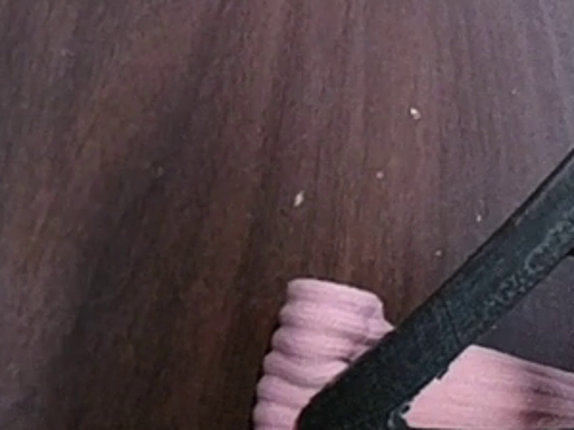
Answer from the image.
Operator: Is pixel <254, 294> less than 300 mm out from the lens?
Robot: yes
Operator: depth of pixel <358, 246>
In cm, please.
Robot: It's about 14.5 cm away.
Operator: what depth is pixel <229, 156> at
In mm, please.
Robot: It's about 134 mm away.
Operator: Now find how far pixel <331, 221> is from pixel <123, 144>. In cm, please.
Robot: I get 4.8 cm.
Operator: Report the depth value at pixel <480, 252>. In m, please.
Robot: 0.092 m.
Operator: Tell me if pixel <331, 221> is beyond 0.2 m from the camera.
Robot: no
